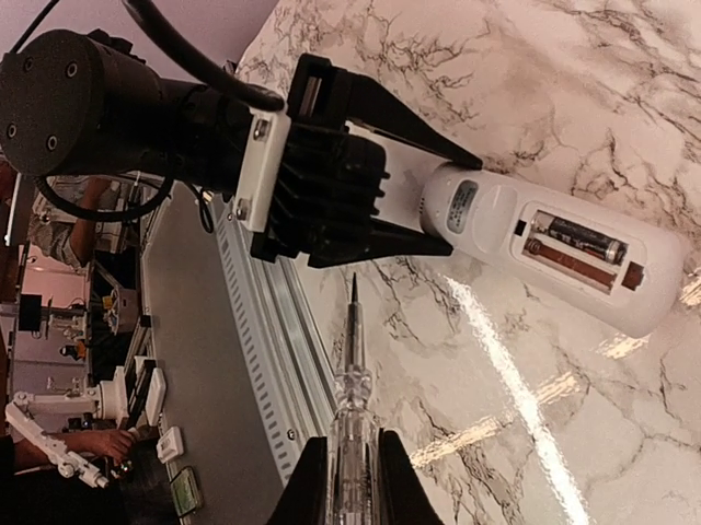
What depth does the camera see the spot at pixel column 383, row 50 at, in millimeters? Number only.
291
How far does the camera sit from the thin pale stick near column 353, row 383, in millimeters? Number only.
107
Depth of the spot at pixel column 34, row 368 from the viewer, in millimeters? Number only.
2559
How far off is the spot at pixel column 458, row 277 from whoever took this picture, in millimeters? Number only.
218
